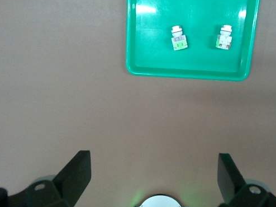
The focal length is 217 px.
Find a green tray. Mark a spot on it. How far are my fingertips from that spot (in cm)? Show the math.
Where the fingertips would meet: pixel (154, 165), depth ≈ 16.4 cm
Green tray: pixel (200, 8), depth ≈ 57.5 cm
Forward = object depth - fingertip depth = 57.5 - 16.4 = 41.1 cm
Right of the fingertips ≈ 9.5 cm
Down from the fingertips ≈ -26.1 cm
Distance = √(forward² + right² + down²) = √(41.1² + 9.5² + (-26.1)²) = 49.6 cm
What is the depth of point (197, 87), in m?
0.627
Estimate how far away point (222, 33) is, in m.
0.561
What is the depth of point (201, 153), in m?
0.678
